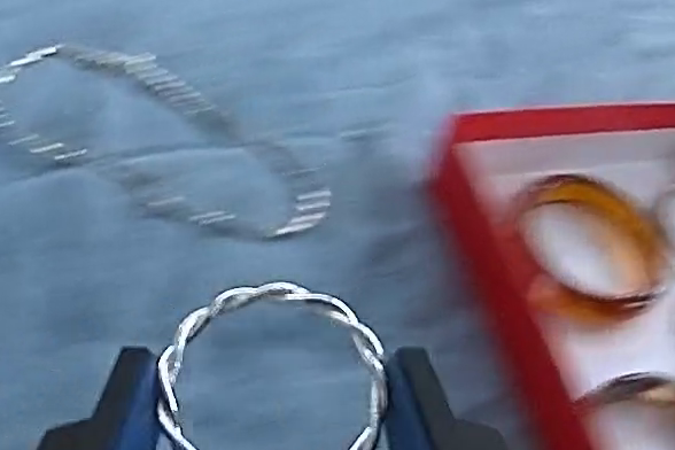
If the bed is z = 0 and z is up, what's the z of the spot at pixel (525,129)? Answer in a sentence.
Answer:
It's 26 millimetres up.
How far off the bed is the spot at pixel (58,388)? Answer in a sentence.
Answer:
Its height is 0 millimetres.
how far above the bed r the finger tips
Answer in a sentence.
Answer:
I'd estimate 91 millimetres.
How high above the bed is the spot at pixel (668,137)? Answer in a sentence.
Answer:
It's 17 millimetres up.
